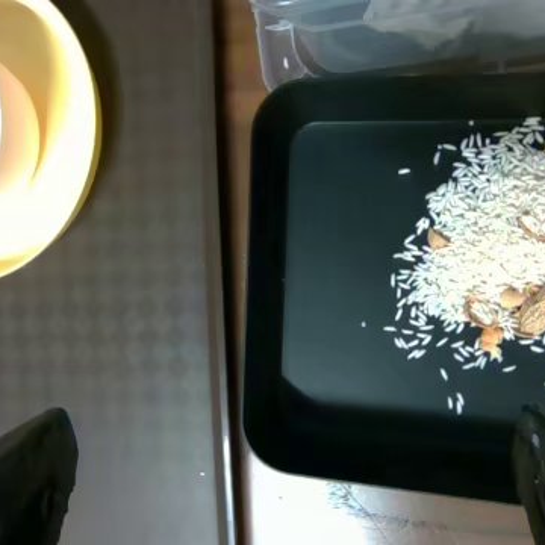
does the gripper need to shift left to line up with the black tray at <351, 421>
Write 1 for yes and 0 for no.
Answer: 0
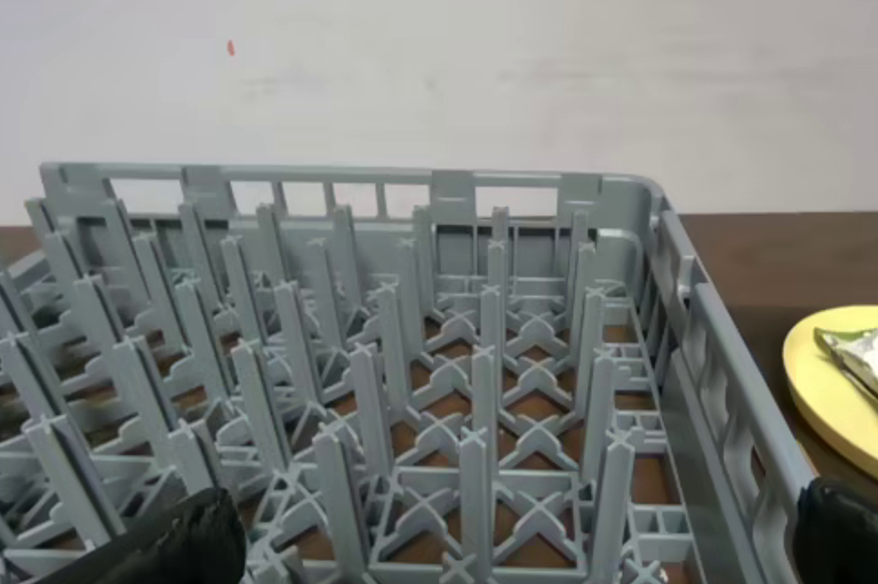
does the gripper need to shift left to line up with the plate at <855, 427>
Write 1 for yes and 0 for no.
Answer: 0
